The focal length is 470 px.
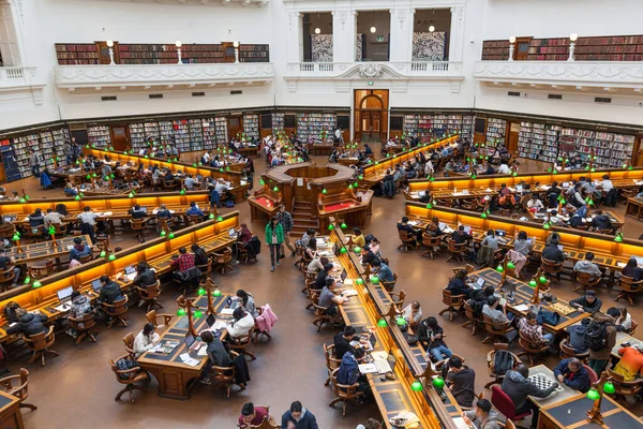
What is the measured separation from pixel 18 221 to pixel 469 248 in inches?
483

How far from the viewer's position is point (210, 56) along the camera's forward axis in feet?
79.2

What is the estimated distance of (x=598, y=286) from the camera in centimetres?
1036

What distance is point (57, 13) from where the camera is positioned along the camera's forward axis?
20.4m

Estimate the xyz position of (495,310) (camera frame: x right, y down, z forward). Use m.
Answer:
(2.96, 1.63, 7.97)

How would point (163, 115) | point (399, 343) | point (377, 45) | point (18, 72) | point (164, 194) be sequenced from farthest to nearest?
point (377, 45) > point (163, 115) > point (18, 72) > point (164, 194) > point (399, 343)

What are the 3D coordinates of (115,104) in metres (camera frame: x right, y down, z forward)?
(-9.86, -5.25, 22.44)

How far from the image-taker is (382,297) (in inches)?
346

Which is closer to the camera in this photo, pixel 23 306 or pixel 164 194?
pixel 23 306

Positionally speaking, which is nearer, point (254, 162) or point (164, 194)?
point (164, 194)

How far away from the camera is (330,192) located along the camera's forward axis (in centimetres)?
1377

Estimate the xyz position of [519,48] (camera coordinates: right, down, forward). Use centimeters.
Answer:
(913, -764, 2167)

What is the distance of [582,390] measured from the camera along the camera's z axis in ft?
20.2

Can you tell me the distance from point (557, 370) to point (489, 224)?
618cm

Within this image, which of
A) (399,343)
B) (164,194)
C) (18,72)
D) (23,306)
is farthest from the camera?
(18,72)

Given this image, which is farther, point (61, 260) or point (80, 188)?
point (80, 188)

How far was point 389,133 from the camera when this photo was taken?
83.3 feet

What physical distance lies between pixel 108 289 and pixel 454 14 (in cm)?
2140

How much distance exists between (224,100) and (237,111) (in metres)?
0.86

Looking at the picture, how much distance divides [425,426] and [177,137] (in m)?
21.5

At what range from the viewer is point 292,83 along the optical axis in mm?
25797

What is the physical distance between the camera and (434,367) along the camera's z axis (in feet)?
20.9

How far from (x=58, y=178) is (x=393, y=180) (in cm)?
1285
